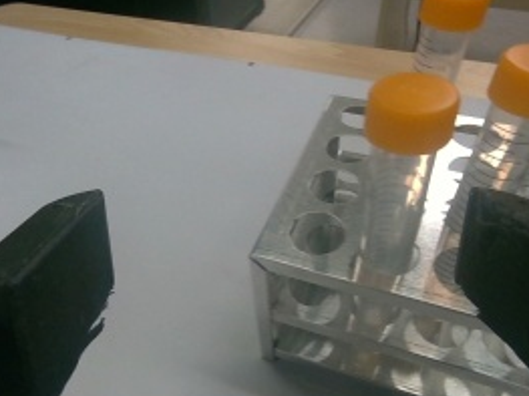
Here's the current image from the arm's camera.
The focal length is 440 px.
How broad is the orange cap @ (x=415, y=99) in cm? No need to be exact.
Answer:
approximately 2 cm
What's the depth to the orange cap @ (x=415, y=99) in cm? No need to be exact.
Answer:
approximately 10 cm
